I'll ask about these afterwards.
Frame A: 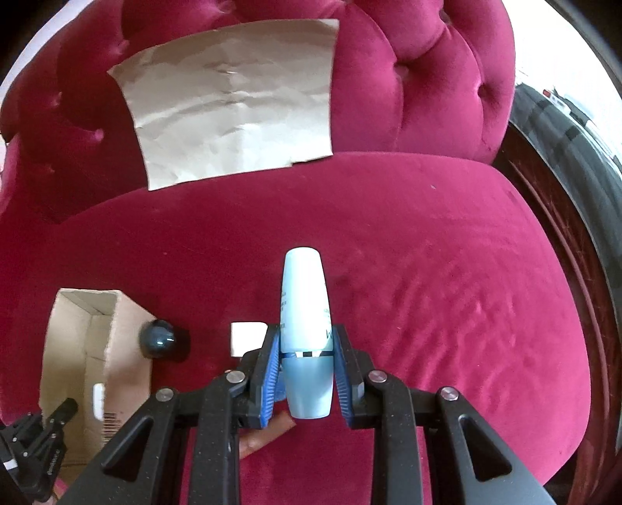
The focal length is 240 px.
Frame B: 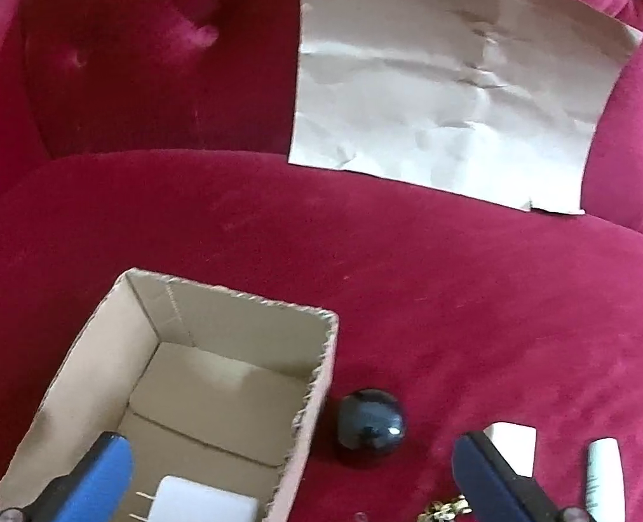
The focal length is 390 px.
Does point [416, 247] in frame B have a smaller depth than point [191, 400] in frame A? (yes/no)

no

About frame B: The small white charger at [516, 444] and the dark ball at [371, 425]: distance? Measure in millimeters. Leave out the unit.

85

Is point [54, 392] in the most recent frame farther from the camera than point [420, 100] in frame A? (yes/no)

no

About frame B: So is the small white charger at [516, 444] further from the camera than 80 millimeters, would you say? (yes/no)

yes

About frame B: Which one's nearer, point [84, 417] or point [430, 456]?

point [84, 417]

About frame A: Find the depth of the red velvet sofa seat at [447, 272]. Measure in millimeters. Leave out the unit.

230

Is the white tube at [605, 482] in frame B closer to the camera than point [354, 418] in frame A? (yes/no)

no

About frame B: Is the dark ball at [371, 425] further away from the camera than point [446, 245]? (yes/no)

no

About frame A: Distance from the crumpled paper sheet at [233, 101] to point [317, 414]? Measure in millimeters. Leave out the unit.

367

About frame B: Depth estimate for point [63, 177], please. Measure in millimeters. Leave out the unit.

397

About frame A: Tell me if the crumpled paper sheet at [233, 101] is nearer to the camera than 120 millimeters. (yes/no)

no

